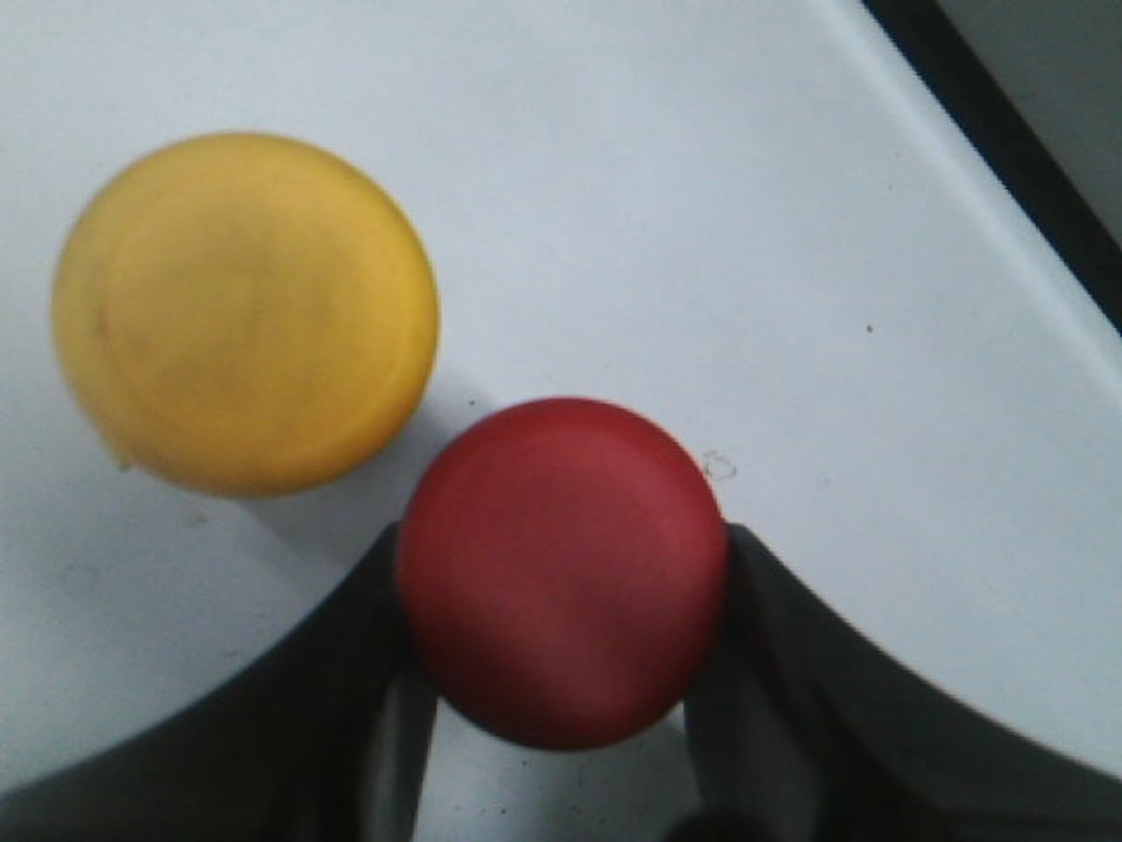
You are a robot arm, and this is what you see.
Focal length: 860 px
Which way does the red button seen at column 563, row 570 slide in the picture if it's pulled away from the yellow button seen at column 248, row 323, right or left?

right

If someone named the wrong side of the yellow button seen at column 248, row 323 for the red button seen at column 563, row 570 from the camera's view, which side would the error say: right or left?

left

